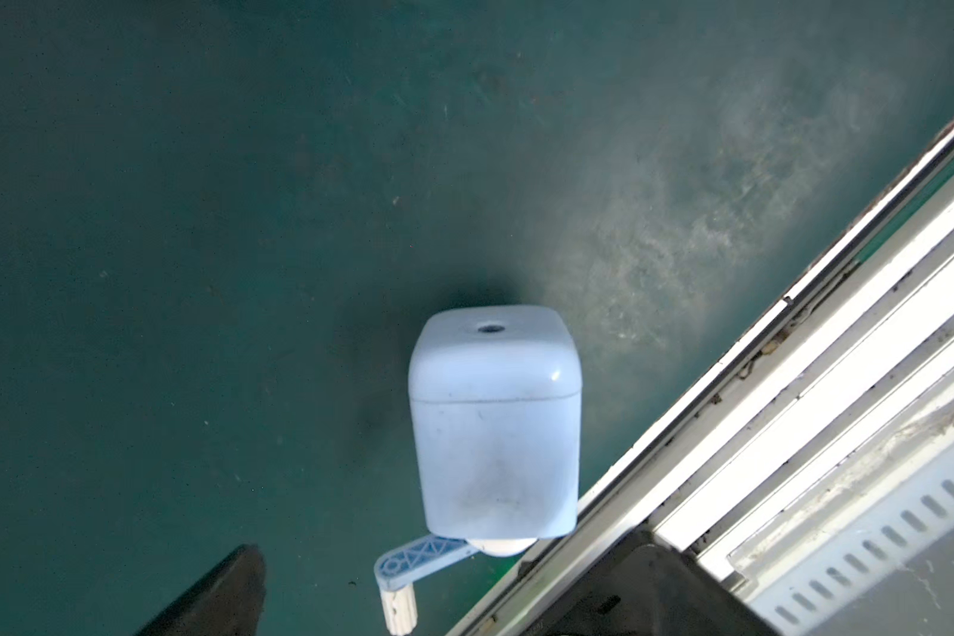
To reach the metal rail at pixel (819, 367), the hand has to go right.
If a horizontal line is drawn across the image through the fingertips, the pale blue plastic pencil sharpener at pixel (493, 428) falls above it.
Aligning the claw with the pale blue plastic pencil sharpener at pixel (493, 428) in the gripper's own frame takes 0.9 cm right and 1.7 cm up.
